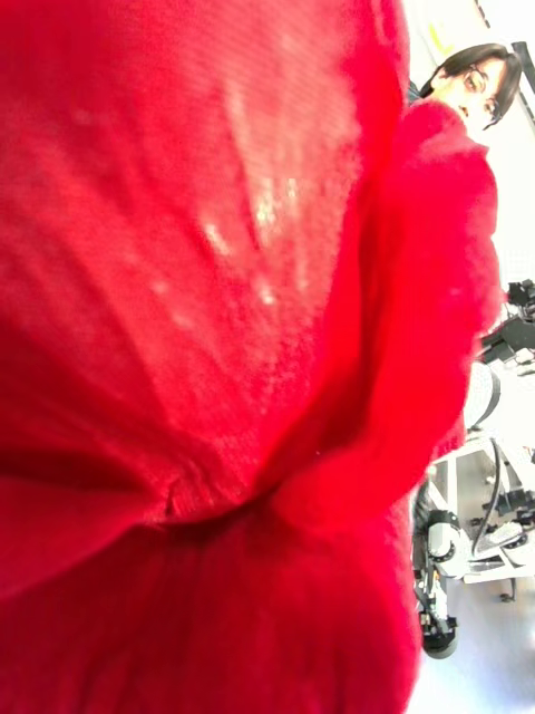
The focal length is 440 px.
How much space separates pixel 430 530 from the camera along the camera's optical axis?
2290 mm

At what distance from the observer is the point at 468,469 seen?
403.8cm

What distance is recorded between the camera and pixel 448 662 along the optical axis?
230.4cm

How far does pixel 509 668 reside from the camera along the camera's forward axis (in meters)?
2.796

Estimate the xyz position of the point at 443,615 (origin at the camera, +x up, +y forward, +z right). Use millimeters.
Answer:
(-1240, 2076, 854)

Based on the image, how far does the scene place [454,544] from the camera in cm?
219.3

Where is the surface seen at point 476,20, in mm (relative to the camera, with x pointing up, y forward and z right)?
(3149, 4040, 1974)

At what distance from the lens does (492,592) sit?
3.129 m

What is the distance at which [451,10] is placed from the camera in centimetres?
396.1

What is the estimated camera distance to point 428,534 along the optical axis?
90.07 inches

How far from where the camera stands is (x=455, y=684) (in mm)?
2276
